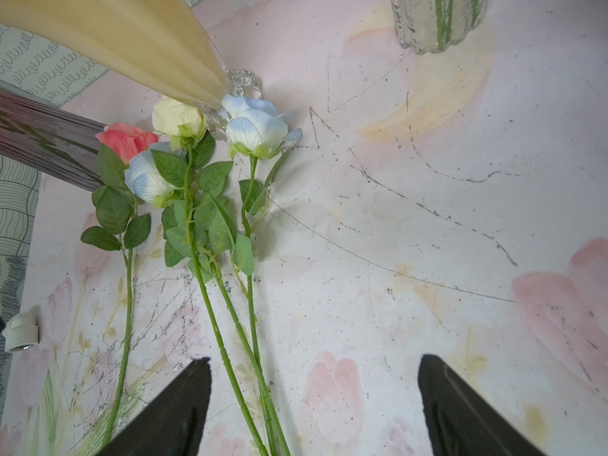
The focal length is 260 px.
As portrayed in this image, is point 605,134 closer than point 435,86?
Yes

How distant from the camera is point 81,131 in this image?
379 mm

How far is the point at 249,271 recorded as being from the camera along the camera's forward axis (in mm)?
260

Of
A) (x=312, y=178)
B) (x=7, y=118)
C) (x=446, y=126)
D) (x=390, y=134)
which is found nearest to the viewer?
(x=446, y=126)

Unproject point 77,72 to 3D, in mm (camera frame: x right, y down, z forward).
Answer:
(-498, -320, 579)

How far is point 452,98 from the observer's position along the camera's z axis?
0.22 m

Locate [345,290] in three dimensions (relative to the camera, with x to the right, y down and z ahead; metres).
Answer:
(0.038, 0.053, 0.238)

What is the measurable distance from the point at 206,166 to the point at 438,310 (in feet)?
1.03

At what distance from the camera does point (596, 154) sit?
172 millimetres

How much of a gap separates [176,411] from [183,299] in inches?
11.12

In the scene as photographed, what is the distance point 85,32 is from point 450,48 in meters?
0.29

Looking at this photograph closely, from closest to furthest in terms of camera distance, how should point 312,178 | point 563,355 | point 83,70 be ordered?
1. point 563,355
2. point 312,178
3. point 83,70

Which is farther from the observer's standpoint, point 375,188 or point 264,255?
point 264,255

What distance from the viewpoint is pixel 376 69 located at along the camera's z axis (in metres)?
0.26

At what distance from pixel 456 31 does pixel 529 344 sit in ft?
0.78

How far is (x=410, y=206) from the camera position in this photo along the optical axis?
224mm

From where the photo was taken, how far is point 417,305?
209mm

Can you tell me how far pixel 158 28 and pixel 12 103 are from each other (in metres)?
0.27

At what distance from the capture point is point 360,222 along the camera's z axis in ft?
0.80

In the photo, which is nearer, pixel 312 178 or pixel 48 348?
pixel 312 178

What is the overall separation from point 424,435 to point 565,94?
0.26 metres

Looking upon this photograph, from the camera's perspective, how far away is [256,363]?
25.2 centimetres

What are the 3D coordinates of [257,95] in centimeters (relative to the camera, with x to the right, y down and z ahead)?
(-5.8, -15.6, 32.5)
